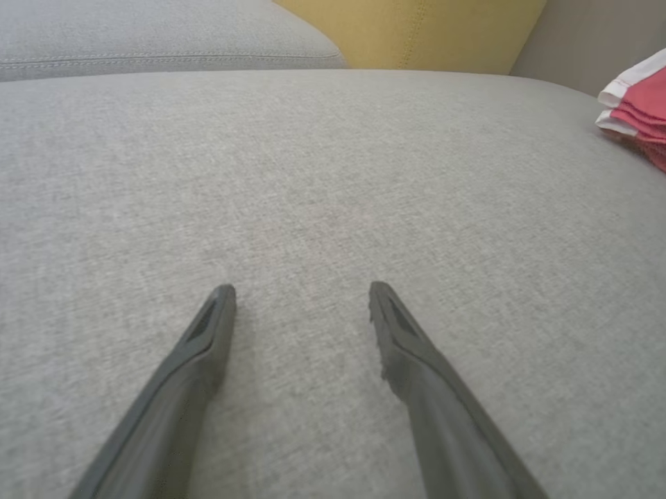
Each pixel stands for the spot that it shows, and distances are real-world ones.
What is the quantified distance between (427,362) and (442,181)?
0.128 m

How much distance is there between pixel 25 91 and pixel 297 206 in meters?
0.188

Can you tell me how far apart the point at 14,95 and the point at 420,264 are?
0.240m

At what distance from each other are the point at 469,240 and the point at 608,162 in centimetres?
19.0

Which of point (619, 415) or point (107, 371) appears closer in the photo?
point (107, 371)

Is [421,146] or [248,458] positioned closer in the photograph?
[248,458]

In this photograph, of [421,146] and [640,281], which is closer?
[640,281]

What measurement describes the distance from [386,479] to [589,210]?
7.50 inches

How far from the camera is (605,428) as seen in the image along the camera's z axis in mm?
107

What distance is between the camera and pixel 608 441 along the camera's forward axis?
0.104m

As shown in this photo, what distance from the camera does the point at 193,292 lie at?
10.2cm

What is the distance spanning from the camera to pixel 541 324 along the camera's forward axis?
0.129 m

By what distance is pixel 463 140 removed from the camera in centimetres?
22.9

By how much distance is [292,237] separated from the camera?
128 millimetres

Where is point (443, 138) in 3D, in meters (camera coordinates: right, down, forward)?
(0.069, -0.070, 0.223)

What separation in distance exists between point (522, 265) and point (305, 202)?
0.311 ft

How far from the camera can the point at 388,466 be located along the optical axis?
0.083 metres

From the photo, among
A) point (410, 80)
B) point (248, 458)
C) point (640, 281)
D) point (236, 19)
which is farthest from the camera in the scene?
point (236, 19)

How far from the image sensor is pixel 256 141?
0.173 meters

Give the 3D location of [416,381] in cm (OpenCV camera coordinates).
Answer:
(1.8, 2.9, 7.4)

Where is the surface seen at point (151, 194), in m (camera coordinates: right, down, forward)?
(-0.072, -0.022, 0.129)

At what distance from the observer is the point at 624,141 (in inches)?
12.28

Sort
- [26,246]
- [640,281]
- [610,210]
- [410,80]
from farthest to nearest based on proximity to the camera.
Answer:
[410,80]
[610,210]
[640,281]
[26,246]
